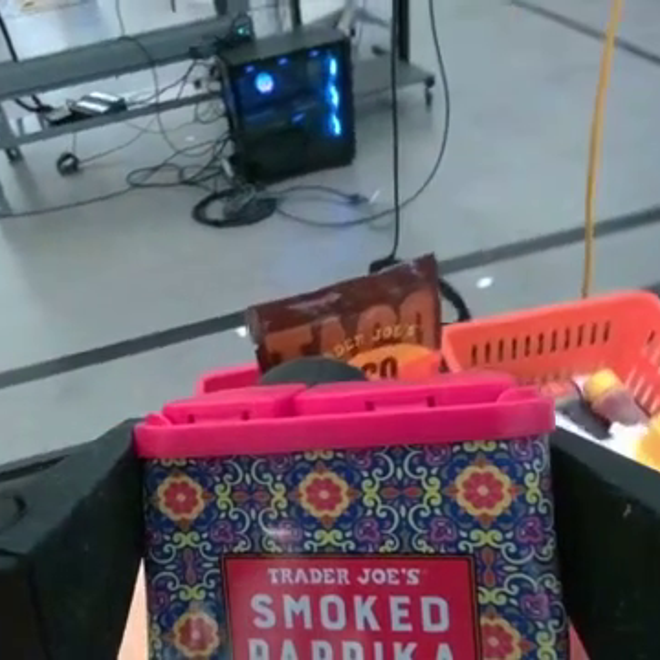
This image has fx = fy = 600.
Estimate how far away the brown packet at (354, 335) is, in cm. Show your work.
Actual size ≈ 7.8 cm
Endpoints: (259, 363), (441, 310)
Size in the image = sqrt((441 - 259)^2 + (363 - 310)^2) = 190 px
Distance = focal length * actual size / size in the image = 600 * 7.8 / 190 = 24.6 cm
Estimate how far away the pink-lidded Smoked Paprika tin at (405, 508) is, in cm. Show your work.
Actual size ≈ 5.9 cm
Endpoints: (143, 508), (552, 508)
Size in the image = 552 - 143 = 409 px
Distance = focal length * actual size / size in the image = 600 * 5.9 / 409 = 8.7 cm
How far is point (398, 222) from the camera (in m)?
1.986
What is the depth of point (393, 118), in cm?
247.3
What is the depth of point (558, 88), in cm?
261.8
